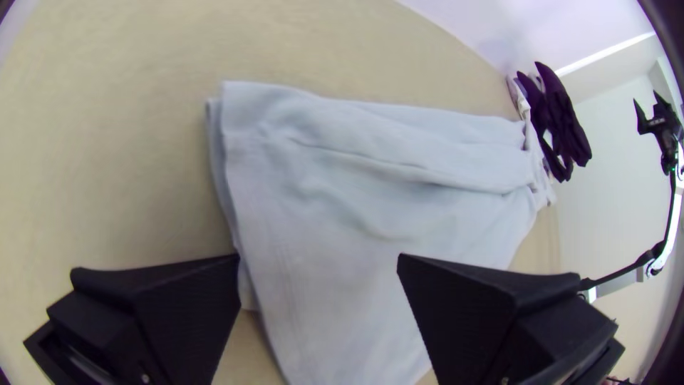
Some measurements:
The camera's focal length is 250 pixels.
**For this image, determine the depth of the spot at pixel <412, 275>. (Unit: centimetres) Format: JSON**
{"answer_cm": 9.5}

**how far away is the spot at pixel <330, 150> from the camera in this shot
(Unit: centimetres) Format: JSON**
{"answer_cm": 13.4}

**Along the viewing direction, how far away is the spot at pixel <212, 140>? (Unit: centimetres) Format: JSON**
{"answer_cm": 11.5}

